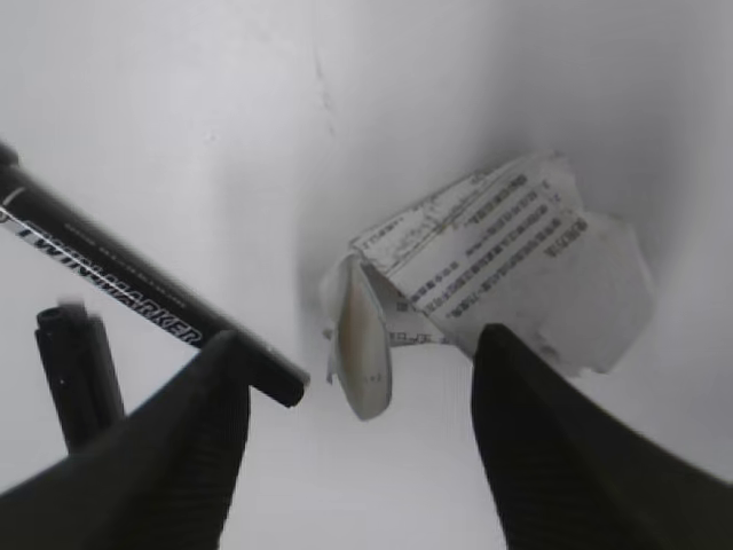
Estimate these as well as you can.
> Tell me the distance between the camera and the spot at pixel x=397, y=245. [inches]
Roughly 5.2 inches.
> Need to know if the spot at pixel x=204, y=423 is further from the camera than the spot at pixel x=285, y=372. True or false?
false
> Please tell me the depth of the spot at pixel x=332, y=119 as seen from the camera. [inches]
It's roughly 5.3 inches from the lens.
> I need to know if the spot at pixel x=204, y=164 is closer than 2.4 inches to the camera. True or false?
false
